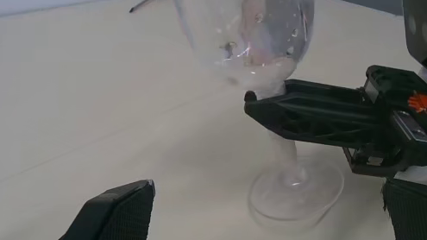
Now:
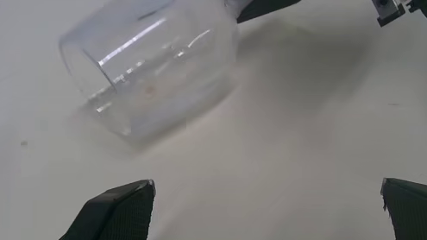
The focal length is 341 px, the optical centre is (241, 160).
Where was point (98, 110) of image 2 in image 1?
hidden
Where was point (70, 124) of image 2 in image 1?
hidden
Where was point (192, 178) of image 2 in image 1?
out of view
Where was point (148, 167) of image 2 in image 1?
out of view
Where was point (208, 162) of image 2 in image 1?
out of view
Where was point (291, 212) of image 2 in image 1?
out of view
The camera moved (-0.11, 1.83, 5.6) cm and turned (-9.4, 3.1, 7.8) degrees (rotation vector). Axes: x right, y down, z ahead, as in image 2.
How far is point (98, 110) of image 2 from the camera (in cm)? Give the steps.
Match in image 1: hidden, so can't triangulate
Depth by eye ≈ 19.1 cm
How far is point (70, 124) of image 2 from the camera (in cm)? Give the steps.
Match in image 1: hidden, so can't triangulate
Depth by eye ≈ 19.6 cm
